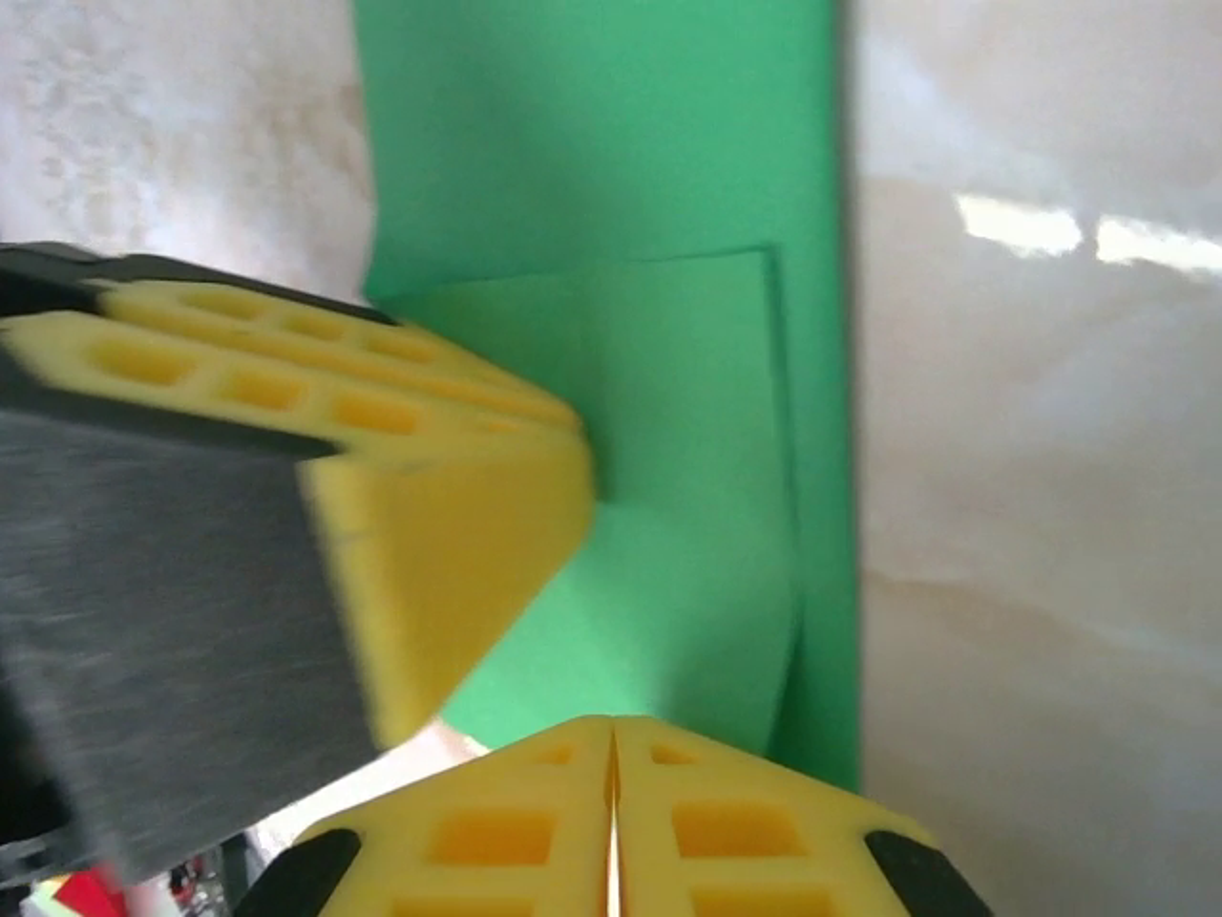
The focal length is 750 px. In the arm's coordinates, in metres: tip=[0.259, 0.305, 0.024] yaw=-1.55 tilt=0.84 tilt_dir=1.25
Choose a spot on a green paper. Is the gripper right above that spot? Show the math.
Green paper: at (669, 621)
Going straight down, the gripper lands at: (684, 713)
Error right in the image ≈ -0.003 m
Error up in the image ≈ 0.012 m
Image right, in the arm's axes = (cos(yaw), sin(yaw)) = (cos(-1.55), sin(-1.55)) = (0.021, -1.000)
Image up, in the arm's axes = (-sin(yaw), cos(yaw)) = (1.000, 0.021)
Move = error right * image right + error up * image up = -0.003 * (0.021, -1.000) + 0.012 * (1.000, 0.021) = (0.012, 0.003) m
Goal = tip + move = (0.259, 0.305) + (0.012, 0.003) = (0.271, 0.308) m
Length of the move = sqrt(0.012^2 + 0.003^2) = 0.012 m
Lined up (within 0.02 m)? 0.012 < 0.02, so yes
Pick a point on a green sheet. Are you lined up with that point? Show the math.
Green sheet: at (554, 134)
Going straight down, the gripper lands at: (684, 713)
Error right in the image ≈ -0.021 m
Error up in the image ≈ 0.076 m
Image right, in the arm's axes = (cos(yaw), sin(yaw)) = (cos(-1.55), sin(-1.55)) = (0.021, -1.000)
Image up, in the arm's axes = (-sin(yaw), cos(yaw)) = (1.000, 0.021)
Move = error right * image right + error up * image up = -0.021 * (0.021, -1.000) + 0.076 * (1.000, 0.021) = (0.076, 0.023) m
Goal = tip + move = (0.259, 0.305) + (0.076, 0.023) = (0.335, 0.328) m
Length of the move = sqrt(0.076^2 + 0.023^2) = 0.079 m
Lined up (within 0.02 m)? 0.079 >= 0.02, so no
